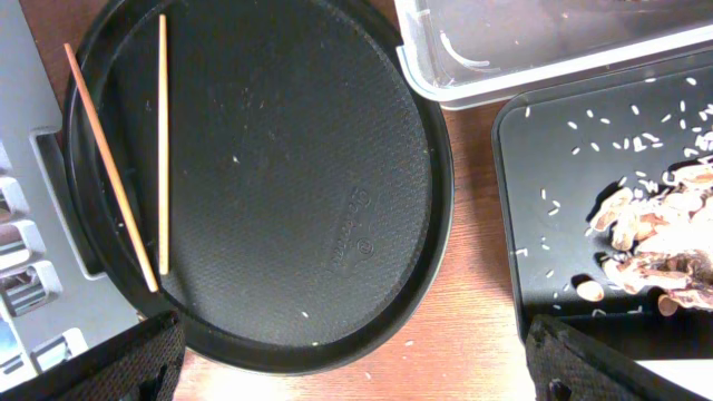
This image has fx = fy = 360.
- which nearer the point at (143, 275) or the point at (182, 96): the point at (182, 96)
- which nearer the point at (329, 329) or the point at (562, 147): the point at (562, 147)
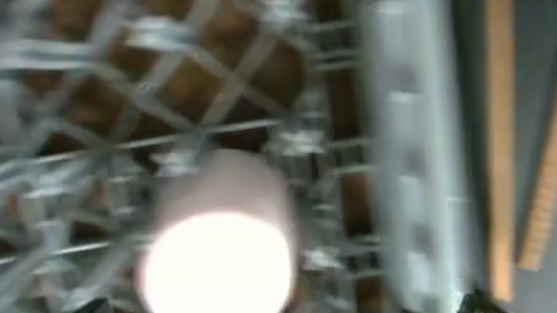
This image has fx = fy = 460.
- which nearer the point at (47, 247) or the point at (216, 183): the point at (216, 183)
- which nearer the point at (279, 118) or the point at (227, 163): the point at (227, 163)
